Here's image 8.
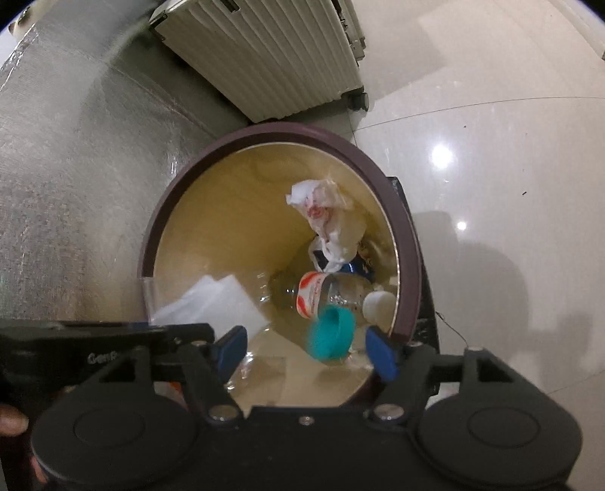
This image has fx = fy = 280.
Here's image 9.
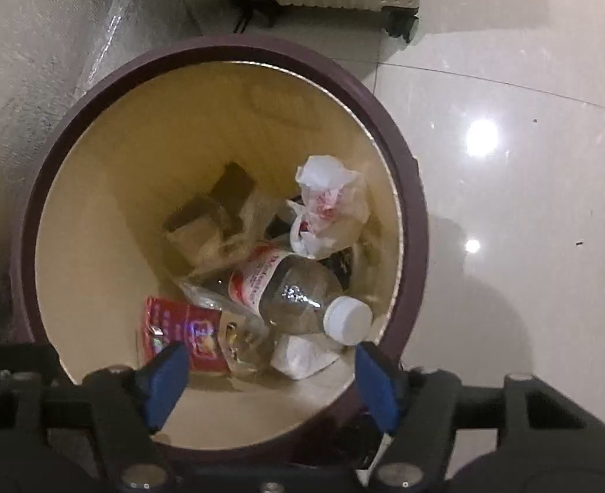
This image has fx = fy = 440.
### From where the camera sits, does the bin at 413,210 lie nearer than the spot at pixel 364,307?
Yes

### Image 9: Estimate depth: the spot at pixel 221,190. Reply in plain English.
Maybe 0.378 m.

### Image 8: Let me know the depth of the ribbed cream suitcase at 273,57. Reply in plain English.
Roughly 0.509 m.

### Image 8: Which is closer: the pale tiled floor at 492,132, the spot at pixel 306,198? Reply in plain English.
The spot at pixel 306,198, it seems.

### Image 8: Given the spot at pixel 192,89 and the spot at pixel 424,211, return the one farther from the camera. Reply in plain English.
That's the spot at pixel 424,211.

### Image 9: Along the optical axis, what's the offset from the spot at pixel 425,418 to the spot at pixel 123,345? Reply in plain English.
Just about 0.229 m.

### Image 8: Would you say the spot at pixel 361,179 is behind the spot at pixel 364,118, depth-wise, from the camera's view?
No

